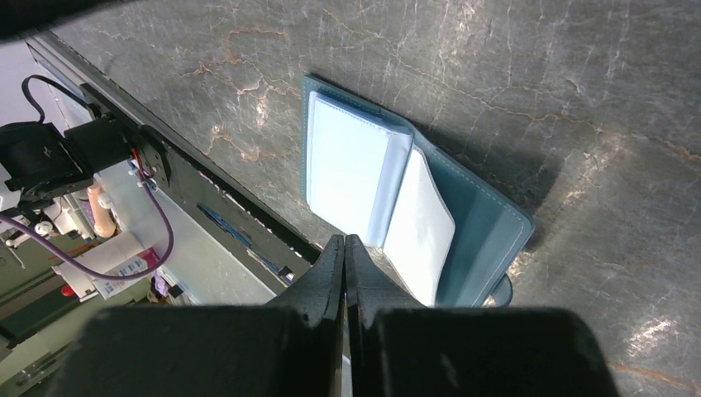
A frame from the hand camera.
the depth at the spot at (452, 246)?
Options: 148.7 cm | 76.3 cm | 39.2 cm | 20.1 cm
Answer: 20.1 cm
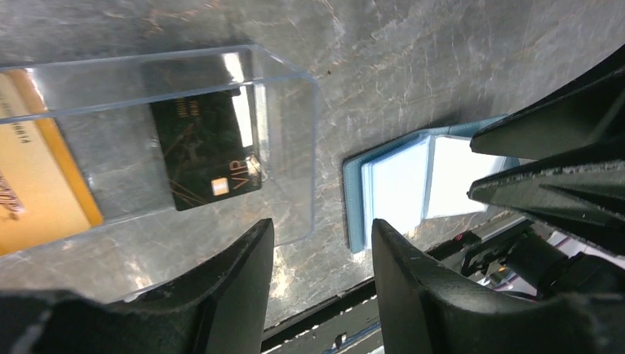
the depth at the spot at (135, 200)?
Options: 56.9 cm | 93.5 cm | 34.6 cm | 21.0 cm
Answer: 21.0 cm
